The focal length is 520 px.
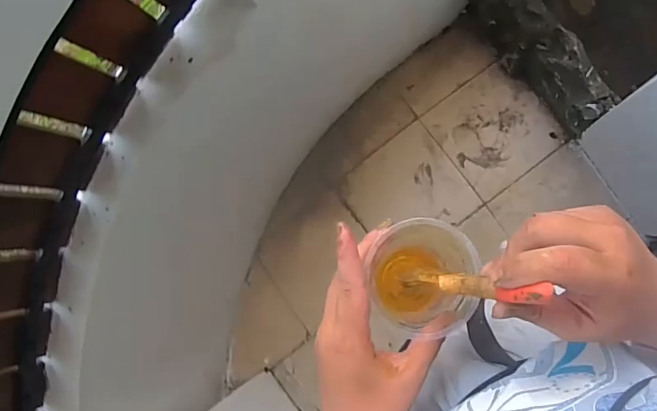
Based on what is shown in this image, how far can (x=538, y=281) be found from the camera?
9.75 inches

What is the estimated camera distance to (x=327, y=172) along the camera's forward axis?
1597mm

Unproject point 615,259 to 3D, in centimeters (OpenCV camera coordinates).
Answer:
(15.5, 2.9, 24.7)

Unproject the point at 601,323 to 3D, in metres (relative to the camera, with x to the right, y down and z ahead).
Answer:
(0.164, 0.073, 0.276)

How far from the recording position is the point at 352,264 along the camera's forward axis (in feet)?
1.12

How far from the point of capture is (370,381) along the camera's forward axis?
0.35 metres

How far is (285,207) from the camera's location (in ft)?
5.45

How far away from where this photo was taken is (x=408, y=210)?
1.50m

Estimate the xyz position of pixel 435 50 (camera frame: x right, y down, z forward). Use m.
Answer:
(0.326, -0.497, 1.575)

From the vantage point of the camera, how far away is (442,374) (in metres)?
0.44

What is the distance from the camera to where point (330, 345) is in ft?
1.15

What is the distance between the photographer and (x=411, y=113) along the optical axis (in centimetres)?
155.3
